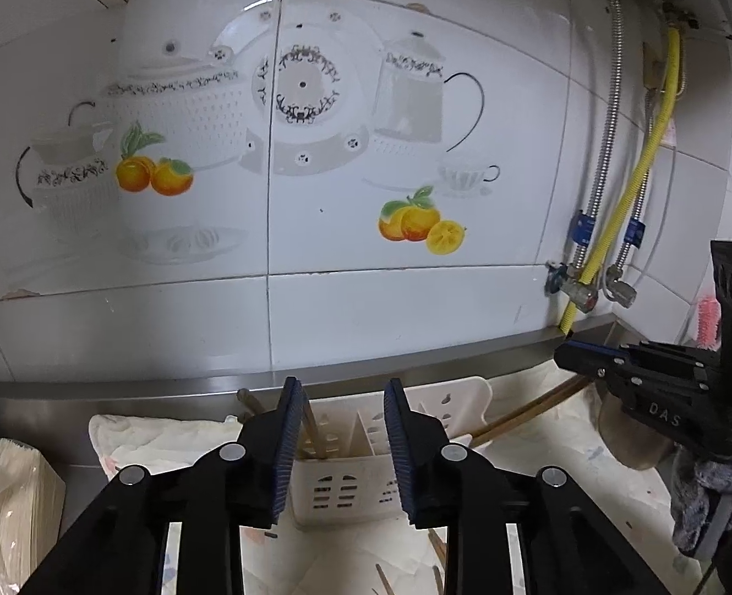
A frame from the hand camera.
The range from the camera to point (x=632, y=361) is 17.2 cm.
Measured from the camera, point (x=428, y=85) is 25.3 cm away.
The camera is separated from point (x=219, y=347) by 30.5 cm.
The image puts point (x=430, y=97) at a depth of 25.9 cm.
